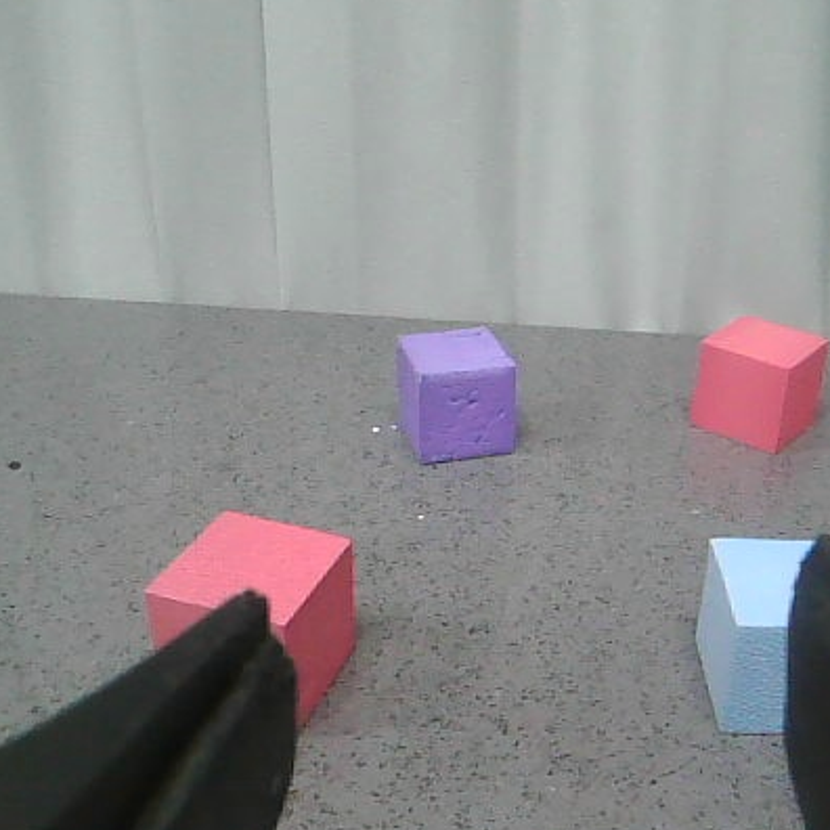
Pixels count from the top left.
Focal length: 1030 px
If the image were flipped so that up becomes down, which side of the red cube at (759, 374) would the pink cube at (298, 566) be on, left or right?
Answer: left
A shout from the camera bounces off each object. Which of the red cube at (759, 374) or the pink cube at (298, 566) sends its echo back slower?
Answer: the red cube
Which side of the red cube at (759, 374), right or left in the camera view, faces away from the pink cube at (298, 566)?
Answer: right
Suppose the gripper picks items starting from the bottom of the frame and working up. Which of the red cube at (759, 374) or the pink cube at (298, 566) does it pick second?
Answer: the red cube
